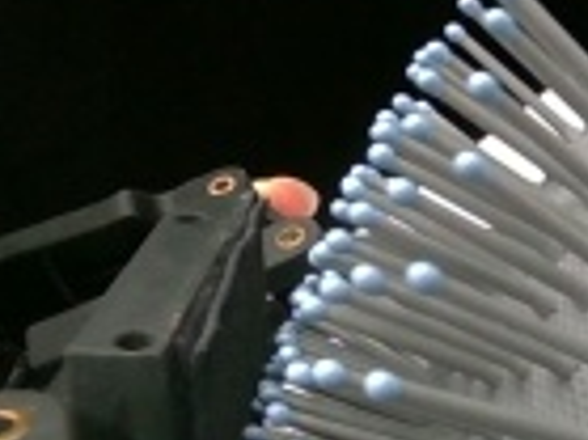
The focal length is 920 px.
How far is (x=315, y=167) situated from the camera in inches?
51.56

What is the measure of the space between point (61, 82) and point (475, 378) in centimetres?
112.3

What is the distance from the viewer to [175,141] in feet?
3.997

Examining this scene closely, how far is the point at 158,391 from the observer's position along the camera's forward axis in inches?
2.92

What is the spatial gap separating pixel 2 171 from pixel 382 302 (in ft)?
3.685

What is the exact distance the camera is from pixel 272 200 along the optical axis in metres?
0.165

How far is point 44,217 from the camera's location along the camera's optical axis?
1.175m

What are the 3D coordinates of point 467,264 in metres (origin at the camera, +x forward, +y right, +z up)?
(0.075, 0.015, -0.004)

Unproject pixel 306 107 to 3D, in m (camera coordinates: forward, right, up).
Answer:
(1.289, 0.022, 0.155)

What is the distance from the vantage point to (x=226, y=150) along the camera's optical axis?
4.089 feet

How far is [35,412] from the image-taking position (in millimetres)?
71

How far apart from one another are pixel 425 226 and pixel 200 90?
116.1cm

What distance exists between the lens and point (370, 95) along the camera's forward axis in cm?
133.6

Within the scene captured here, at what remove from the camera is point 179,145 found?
122.0 cm

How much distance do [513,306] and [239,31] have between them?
1.185 meters

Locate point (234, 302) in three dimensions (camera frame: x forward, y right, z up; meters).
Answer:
(0.092, -0.005, -0.008)
